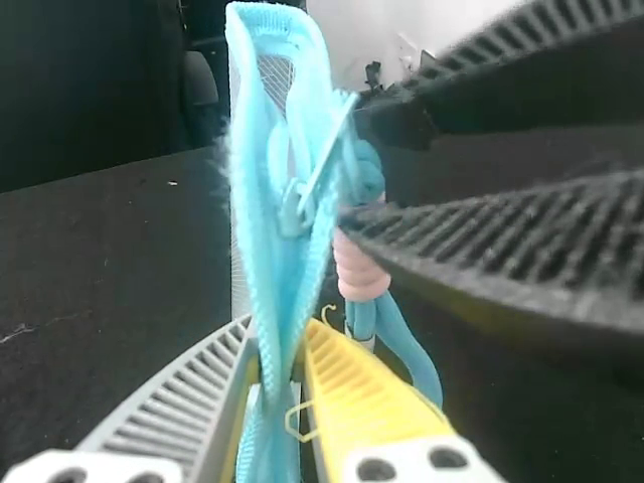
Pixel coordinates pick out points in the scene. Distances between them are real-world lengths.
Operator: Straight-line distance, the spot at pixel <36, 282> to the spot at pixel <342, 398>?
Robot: about 0.365 m
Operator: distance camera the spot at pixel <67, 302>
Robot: about 0.358 m
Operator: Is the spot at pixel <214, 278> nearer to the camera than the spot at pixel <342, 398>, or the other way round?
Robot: the spot at pixel <342, 398>
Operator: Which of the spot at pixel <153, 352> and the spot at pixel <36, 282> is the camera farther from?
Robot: the spot at pixel <36, 282>
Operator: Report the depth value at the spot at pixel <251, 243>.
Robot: about 0.114 m
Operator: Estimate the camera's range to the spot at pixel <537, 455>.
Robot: about 0.247 m
